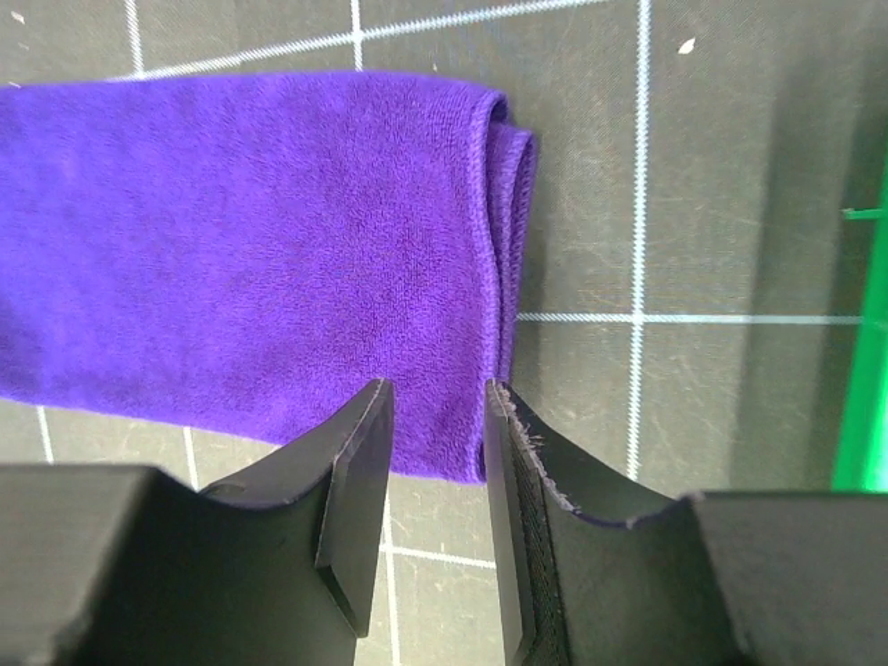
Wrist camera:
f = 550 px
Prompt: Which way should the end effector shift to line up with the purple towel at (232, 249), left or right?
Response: left

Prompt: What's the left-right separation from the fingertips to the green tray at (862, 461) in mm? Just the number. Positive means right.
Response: 122

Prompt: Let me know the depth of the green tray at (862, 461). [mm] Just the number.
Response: 154

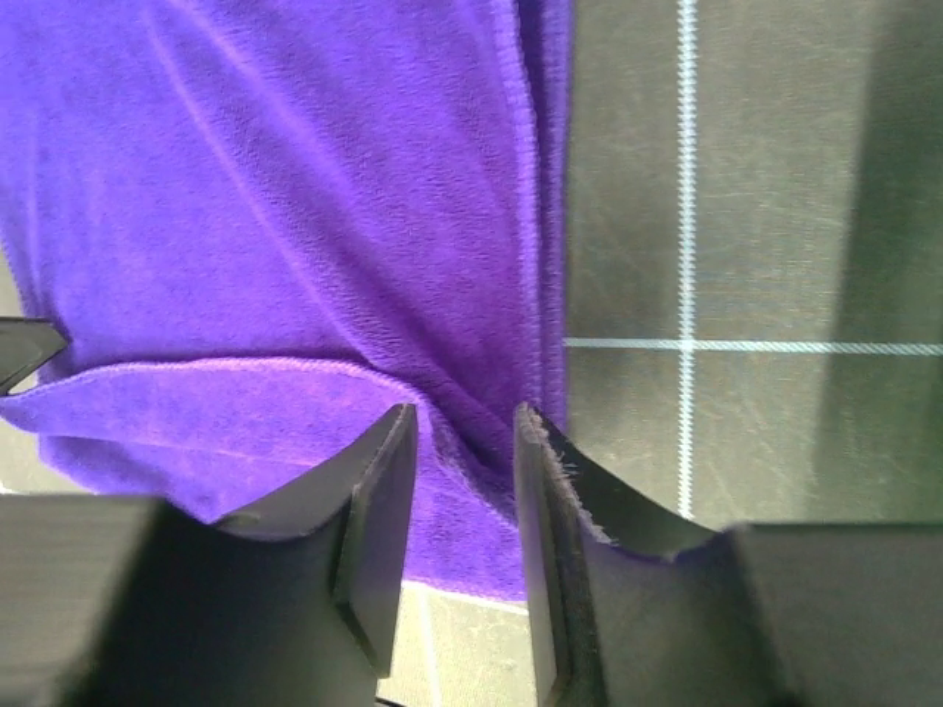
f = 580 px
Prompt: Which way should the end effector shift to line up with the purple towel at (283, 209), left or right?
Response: left

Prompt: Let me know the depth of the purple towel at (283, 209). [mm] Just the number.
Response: 194

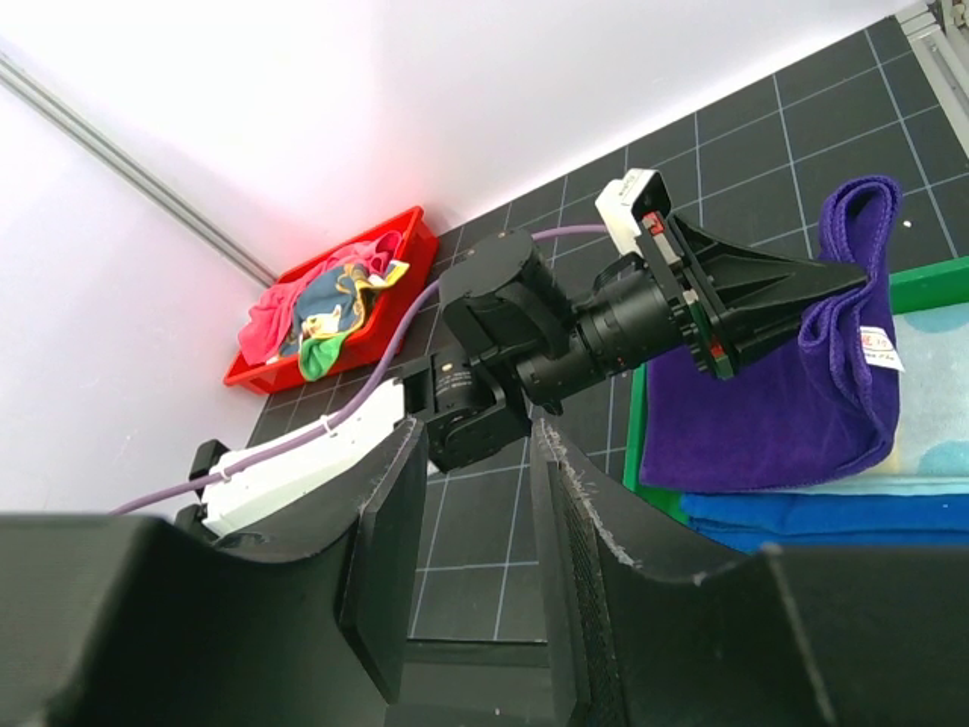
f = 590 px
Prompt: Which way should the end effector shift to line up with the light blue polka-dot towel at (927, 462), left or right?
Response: right

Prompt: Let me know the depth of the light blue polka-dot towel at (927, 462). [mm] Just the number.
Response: 383

